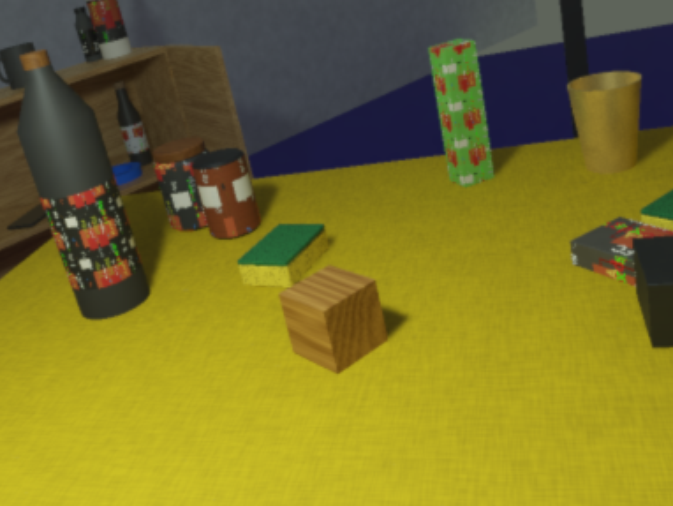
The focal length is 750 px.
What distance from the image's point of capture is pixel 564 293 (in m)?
0.725

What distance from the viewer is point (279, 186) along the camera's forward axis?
3.865ft

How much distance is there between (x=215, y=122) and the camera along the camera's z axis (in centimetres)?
171.7

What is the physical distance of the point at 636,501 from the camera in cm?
49.0

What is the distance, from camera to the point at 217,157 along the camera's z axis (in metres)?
0.989

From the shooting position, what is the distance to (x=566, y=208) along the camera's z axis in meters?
0.893

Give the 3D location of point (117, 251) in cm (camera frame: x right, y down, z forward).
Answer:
(-25.3, -0.1, 84.3)

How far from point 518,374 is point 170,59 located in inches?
56.34

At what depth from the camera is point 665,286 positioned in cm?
59.9

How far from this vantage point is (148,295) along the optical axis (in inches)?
35.27

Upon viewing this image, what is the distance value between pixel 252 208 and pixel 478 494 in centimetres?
57.8

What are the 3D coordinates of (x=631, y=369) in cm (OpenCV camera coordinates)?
(22.5, 8.8, 60.7)

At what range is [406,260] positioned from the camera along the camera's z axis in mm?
852

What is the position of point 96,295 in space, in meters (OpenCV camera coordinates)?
(-0.279, 0.050, 0.850)

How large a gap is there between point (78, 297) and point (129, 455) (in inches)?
11.76
